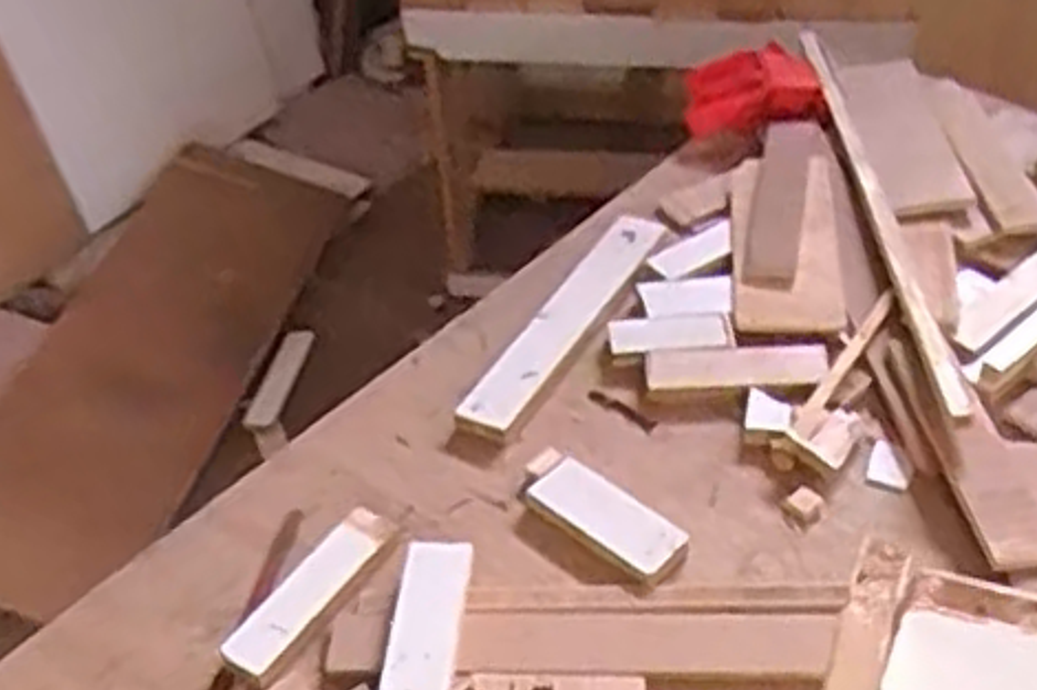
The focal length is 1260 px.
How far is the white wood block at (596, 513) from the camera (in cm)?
91.2
